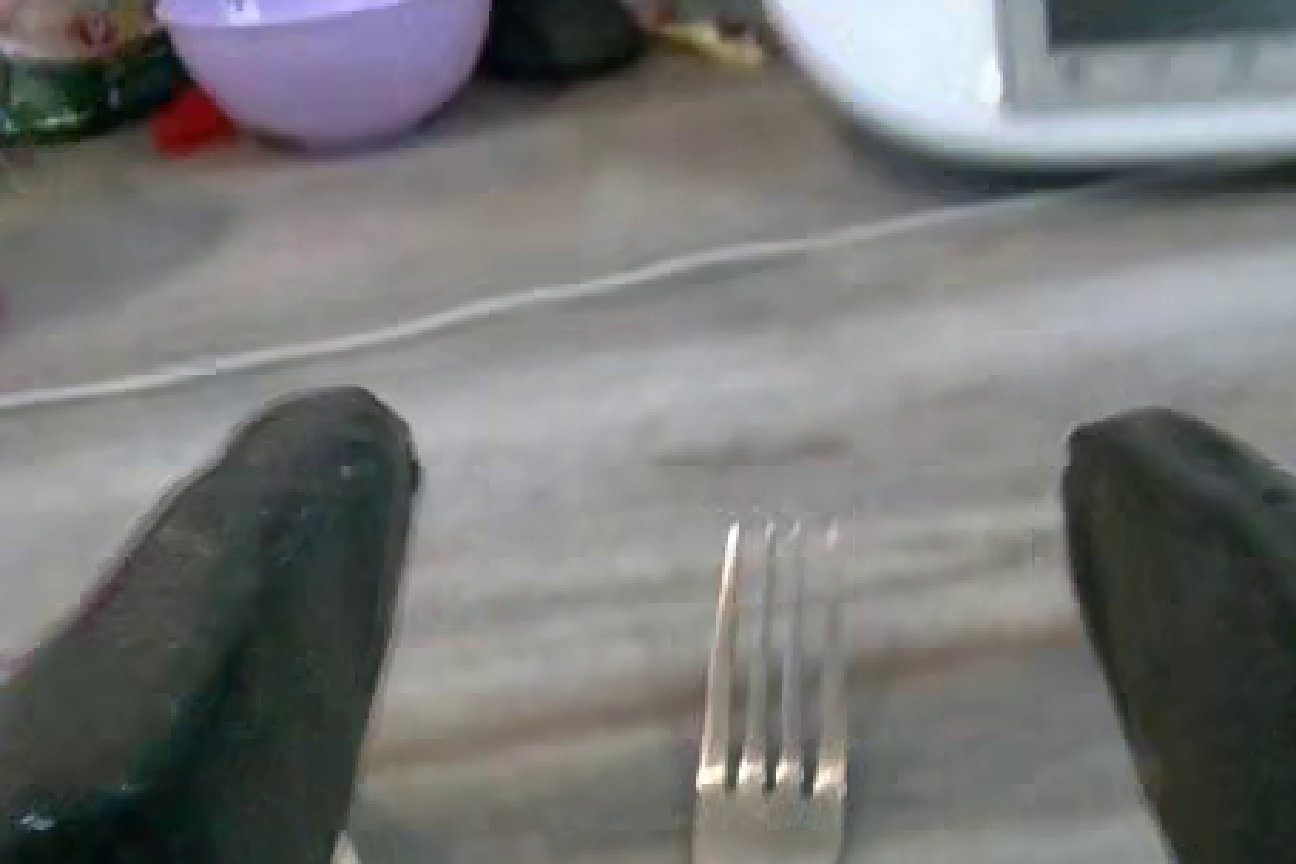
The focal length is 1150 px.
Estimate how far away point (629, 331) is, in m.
0.318
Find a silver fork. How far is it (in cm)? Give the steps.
Pixel: (768, 811)
Edge pixels: (697, 812), (842, 812)
Size in the image = 842 - 697 = 145 px
Real size ~ 2.2 cm
Depth = focal length * real size / size in the image = 1150 * 2.2 / 145 = 17.4 cm
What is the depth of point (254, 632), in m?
0.065
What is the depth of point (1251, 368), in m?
0.270
